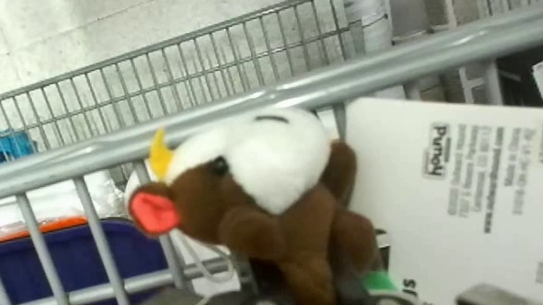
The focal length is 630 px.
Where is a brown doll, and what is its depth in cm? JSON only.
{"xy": [257, 178], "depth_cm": 16.3}
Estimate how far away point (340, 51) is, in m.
0.78
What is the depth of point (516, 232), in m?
0.16
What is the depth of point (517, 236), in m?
0.16
